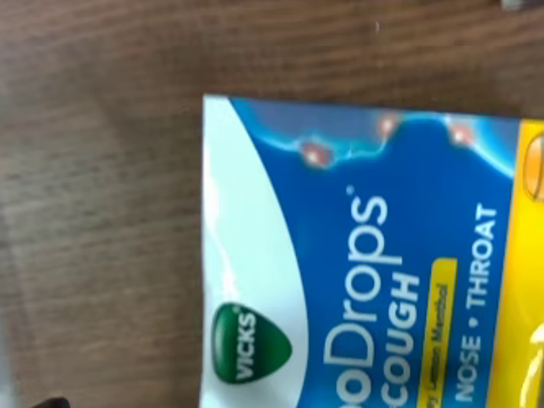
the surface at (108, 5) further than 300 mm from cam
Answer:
No
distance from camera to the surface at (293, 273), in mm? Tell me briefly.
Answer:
The range from the camera to the surface at (293, 273) is 115 mm.
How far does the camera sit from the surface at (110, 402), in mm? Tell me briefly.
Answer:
The surface at (110, 402) is at a depth of 162 mm.
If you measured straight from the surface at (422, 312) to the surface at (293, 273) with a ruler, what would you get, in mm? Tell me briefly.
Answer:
Measured in 3D, the distance from the surface at (422, 312) to the surface at (293, 273) is 29 mm.
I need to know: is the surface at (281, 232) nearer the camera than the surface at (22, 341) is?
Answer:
Yes
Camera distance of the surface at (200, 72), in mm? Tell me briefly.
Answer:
The distance from the camera to the surface at (200, 72) is 147 mm.
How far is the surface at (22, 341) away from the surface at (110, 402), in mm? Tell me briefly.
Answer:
The surface at (22, 341) and the surface at (110, 402) sit about 32 mm from each other.
